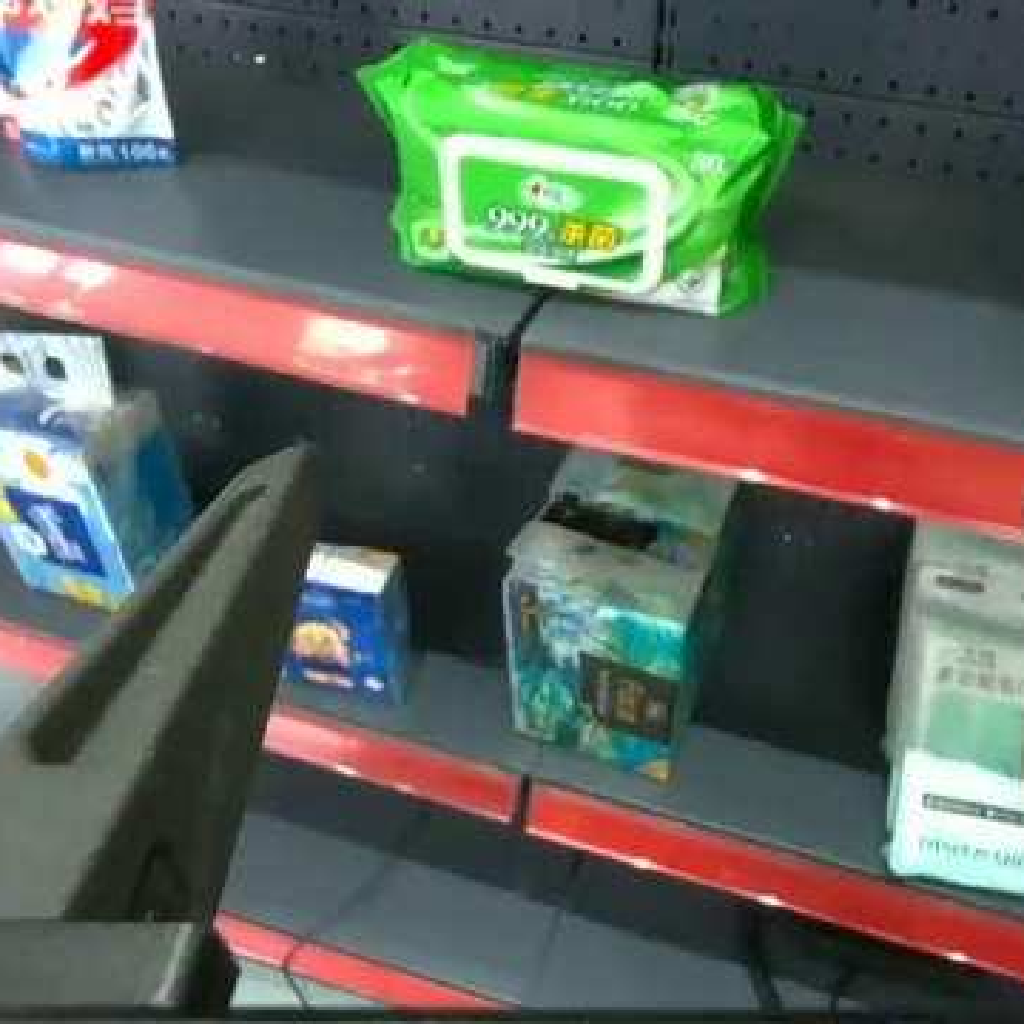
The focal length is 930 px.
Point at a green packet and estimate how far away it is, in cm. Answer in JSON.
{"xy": [590, 172], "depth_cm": 43.7}
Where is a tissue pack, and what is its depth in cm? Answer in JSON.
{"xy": [615, 587], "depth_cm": 61.2}
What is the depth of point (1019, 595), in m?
0.722
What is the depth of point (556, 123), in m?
0.434
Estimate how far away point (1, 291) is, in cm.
51.8
